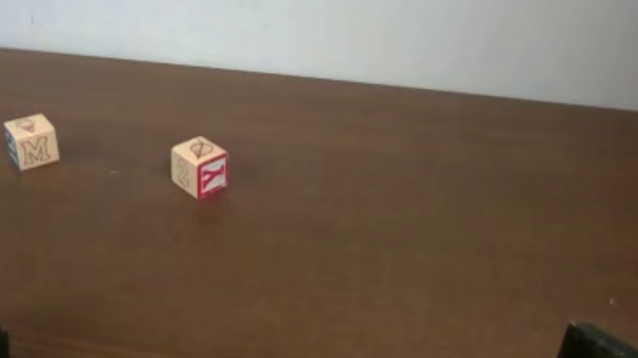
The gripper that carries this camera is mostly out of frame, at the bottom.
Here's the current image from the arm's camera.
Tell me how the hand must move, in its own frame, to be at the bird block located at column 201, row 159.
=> Left 58 millimetres / down 110 millimetres / forward 293 millimetres
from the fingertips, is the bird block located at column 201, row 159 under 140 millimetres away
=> No
